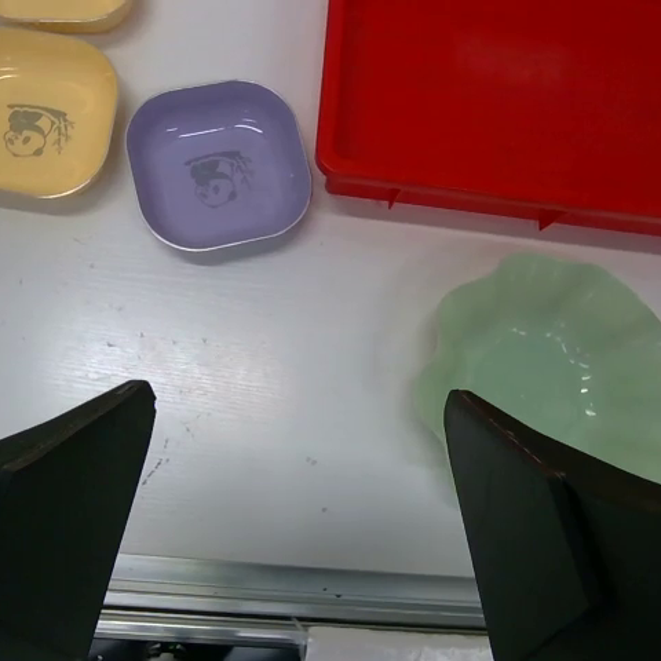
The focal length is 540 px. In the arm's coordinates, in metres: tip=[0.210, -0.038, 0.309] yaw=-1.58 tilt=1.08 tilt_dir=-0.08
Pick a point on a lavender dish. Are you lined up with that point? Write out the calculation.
Lavender dish: pixel (222, 175)
Going straight down, the gripper lands at: (260, 425)
Error right in the picture ≈ -0.040 m
Error up in the picture ≈ 0.216 m
Picture right, in the arm's axes = (cos(yaw), sin(yaw)) = (cos(-1.58), sin(-1.58)) = (-0.009, -1.000)
Picture up, in the arm's axes = (-sin(yaw), cos(yaw)) = (1.000, -0.009)
Move = error right * picture right + error up * picture up = -0.040 * (-0.009, -1.000) + 0.216 * (1.000, -0.009) = (0.216, 0.038) m
Goal = tip + move = (0.210, -0.038) + (0.216, 0.038) = (0.426, 0.000) m
Length of the move = sqrt(0.216^2 + 0.038^2) = 0.219 m
Lined up (within 0.02 m)? 0.219 >= 0.02, so no
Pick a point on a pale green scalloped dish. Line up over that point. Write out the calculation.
Pale green scalloped dish: pixel (546, 336)
Going straight down, the gripper lands at: (260, 425)
Error right in the picture ≈ 0.253 m
Error up in the picture ≈ 0.082 m
Picture right, in the arm's axes = (cos(yaw), sin(yaw)) = (cos(-1.58), sin(-1.58)) = (-0.009, -1.000)
Picture up, in the arm's axes = (-sin(yaw), cos(yaw)) = (1.000, -0.009)
Move = error right * picture right + error up * picture up = 0.253 * (-0.009, -1.000) + 0.082 * (1.000, -0.009) = (0.080, -0.254) m
Goal = tip + move = (0.210, -0.038) + (0.080, -0.254) = (0.290, -0.292) m
Length of the move = sqrt(0.080^2 + (-0.254)^2) = 0.266 m
Lined up before moving (within 0.02 m)? 0.266 >= 0.02, so no
